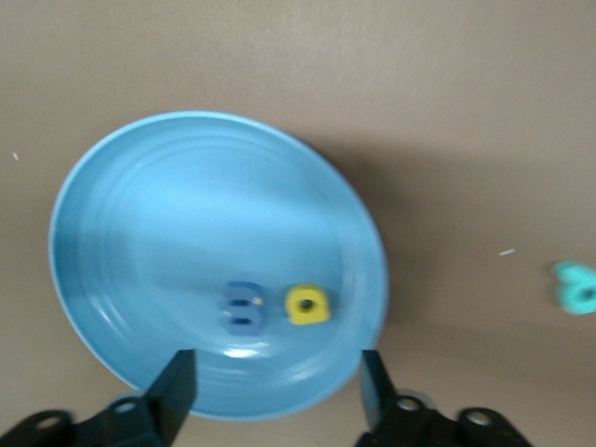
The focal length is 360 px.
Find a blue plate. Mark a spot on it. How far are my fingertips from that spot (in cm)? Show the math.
Where the fingertips would meet: pixel (278, 364), depth ≈ 16.4 cm
Blue plate: pixel (191, 207), depth ≈ 21.6 cm
Ahead = object depth − fingertip depth = 21.6 − 16.4 = 5.2 cm
Right of the fingertips ≈ -5.5 cm
Down from the fingertips ≈ -7.4 cm
Straight-line distance = √(ahead² + right² + down²) = √(5.2² + (-5.5)² + (-7.4)²) = 10.6 cm
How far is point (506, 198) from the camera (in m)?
0.201
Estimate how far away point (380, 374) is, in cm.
13.1
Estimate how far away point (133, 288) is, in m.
0.237
